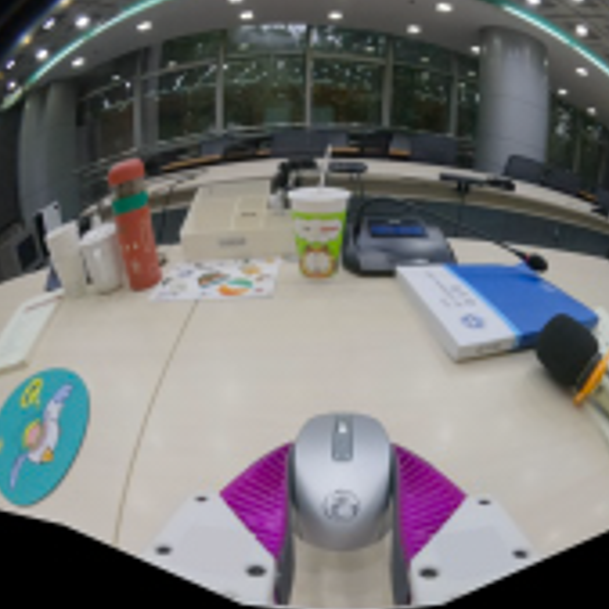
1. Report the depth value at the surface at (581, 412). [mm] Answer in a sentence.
The range from the camera to the surface at (581, 412) is 230 mm.
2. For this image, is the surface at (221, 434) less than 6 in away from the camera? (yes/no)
No.
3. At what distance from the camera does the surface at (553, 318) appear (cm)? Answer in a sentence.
The camera is separated from the surface at (553, 318) by 27.2 cm.
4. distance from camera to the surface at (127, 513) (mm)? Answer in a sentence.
The distance from the camera to the surface at (127, 513) is 181 mm.
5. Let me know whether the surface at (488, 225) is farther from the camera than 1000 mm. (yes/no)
Yes.
